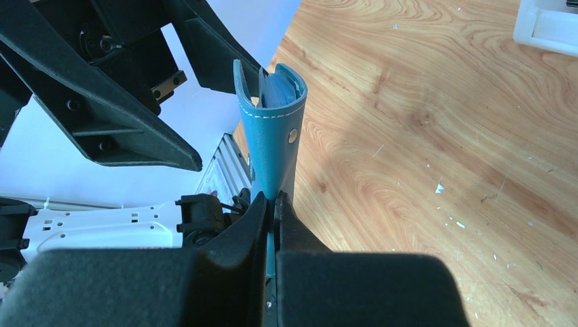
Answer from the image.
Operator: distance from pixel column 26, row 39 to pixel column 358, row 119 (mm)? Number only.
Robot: 360
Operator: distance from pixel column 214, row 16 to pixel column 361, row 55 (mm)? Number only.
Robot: 296
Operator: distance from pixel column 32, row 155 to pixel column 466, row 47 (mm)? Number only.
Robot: 799
